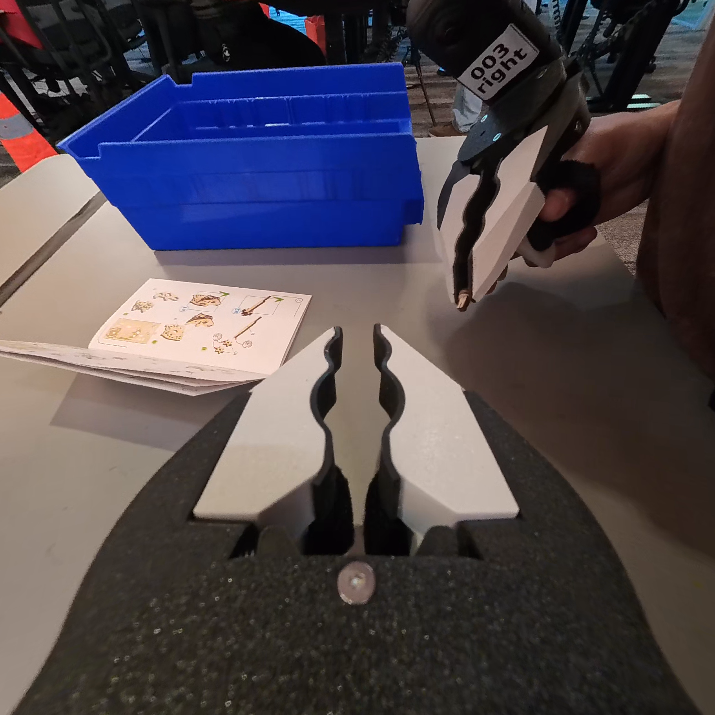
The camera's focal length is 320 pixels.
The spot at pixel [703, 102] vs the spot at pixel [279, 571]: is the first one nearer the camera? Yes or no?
no
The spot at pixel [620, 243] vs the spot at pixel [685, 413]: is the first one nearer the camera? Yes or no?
no
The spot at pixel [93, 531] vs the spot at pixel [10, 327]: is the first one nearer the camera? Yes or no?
yes
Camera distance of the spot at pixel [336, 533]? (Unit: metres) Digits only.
0.168
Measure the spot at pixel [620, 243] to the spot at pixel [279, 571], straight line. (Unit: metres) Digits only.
1.744
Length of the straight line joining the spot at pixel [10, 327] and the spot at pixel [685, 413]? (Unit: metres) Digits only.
0.523
